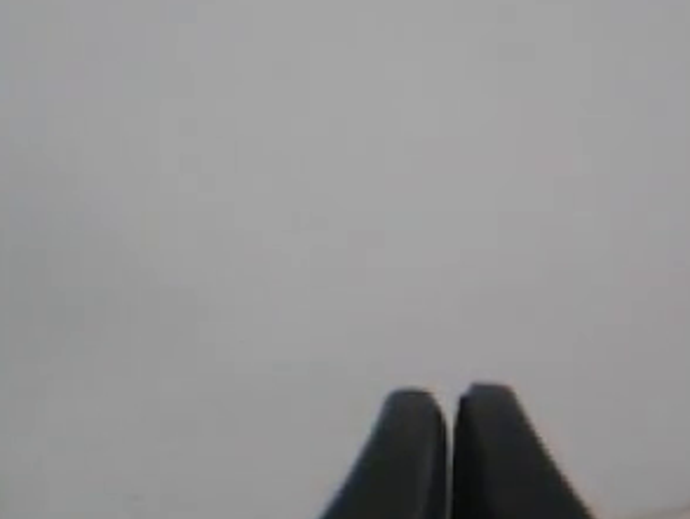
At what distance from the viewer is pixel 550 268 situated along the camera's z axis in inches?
24.47

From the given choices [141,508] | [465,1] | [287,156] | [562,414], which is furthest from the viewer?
[141,508]

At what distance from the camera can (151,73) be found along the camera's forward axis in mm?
598

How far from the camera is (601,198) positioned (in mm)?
602

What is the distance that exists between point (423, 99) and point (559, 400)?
193mm

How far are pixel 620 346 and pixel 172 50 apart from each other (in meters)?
0.289

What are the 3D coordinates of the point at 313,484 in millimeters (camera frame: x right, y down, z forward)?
(-17, 130, 693)

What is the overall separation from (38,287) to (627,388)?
330 mm

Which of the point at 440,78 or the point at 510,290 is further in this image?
the point at 510,290

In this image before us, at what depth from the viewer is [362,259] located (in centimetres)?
63.0

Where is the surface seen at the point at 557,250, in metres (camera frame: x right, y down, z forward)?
(0.114, -0.005, 0.617)

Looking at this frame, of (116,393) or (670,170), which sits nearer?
(670,170)

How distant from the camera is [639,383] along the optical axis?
646mm

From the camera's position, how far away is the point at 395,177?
60.8 centimetres

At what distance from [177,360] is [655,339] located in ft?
0.876

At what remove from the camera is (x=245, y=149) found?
0.610 metres

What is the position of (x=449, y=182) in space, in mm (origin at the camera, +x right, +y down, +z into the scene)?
(55, -41, 607)

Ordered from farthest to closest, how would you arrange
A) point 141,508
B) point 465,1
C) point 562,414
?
point 141,508 → point 562,414 → point 465,1

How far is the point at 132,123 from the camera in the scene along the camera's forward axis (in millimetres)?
610

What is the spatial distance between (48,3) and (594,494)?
40.6 centimetres

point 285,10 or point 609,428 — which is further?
point 609,428

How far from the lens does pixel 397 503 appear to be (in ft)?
0.305

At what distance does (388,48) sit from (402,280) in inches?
5.13
